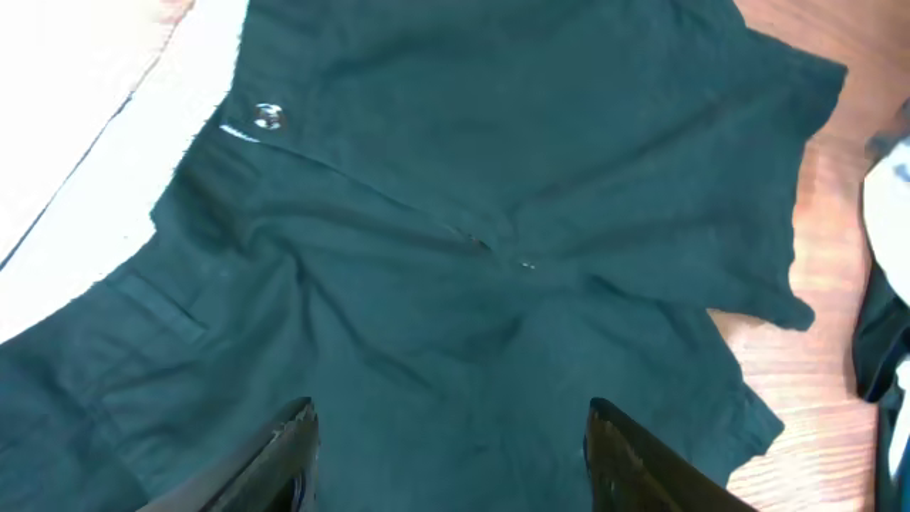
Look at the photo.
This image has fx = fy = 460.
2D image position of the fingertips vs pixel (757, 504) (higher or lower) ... higher
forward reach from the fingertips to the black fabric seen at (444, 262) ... 8 inches
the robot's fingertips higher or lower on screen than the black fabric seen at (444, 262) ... lower
